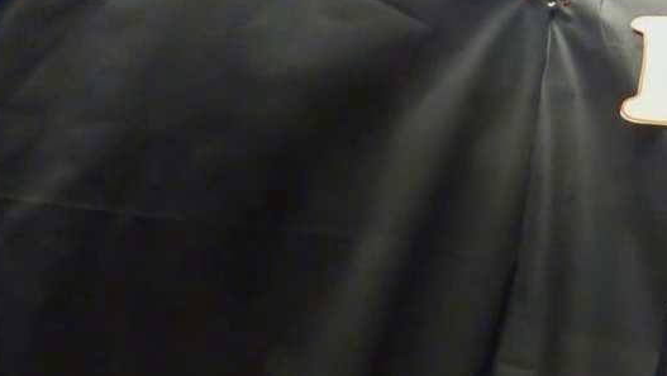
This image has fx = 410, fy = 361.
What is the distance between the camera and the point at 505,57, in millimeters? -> 744 mm
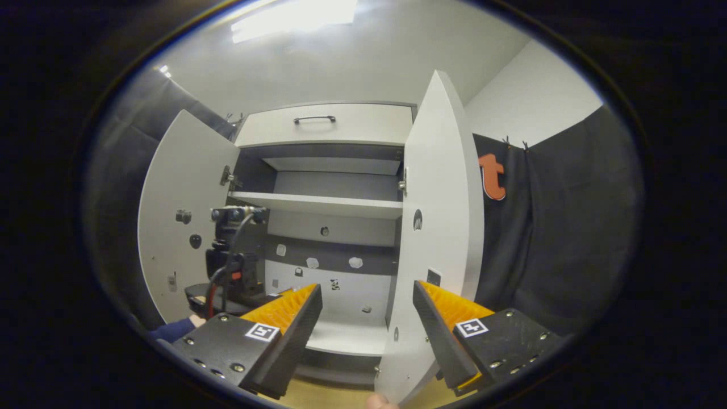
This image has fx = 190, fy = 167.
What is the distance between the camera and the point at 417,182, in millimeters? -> 276 mm
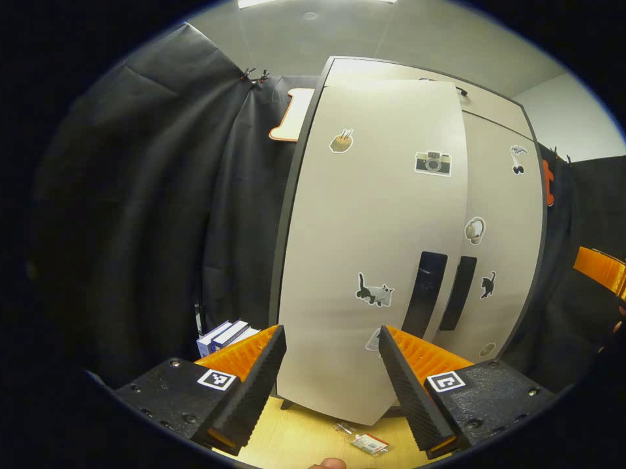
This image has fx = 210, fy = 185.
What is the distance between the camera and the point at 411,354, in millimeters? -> 94 mm
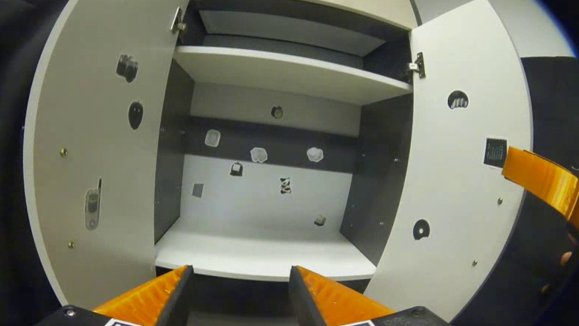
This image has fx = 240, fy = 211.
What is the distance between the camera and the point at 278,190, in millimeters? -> 642 mm
